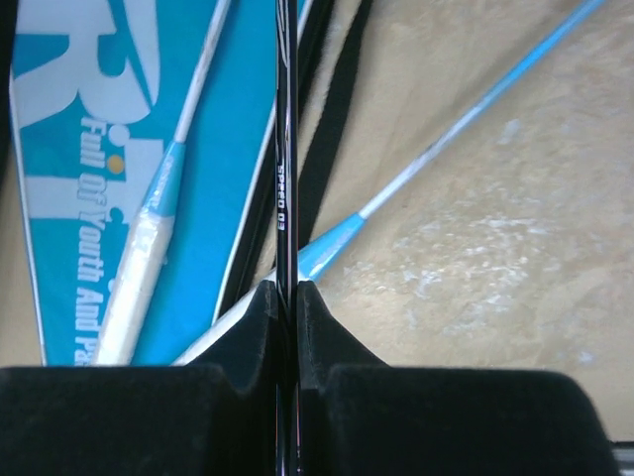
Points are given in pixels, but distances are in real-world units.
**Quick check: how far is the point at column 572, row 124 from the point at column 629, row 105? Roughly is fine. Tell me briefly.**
1 in or so.

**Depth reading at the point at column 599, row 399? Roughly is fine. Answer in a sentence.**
It's roughly 11 in from the lens.

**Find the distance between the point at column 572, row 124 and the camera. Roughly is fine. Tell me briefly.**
10 in.

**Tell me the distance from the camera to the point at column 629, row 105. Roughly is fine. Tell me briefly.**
Close to 9 in.

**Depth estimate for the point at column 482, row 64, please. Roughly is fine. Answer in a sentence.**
That's 10 in.

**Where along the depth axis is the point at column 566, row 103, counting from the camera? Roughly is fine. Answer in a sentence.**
It's 10 in away.

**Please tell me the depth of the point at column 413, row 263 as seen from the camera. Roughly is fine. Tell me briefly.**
Approximately 11 in.

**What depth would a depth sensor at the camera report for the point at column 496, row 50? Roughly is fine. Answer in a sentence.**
The depth is 9 in.

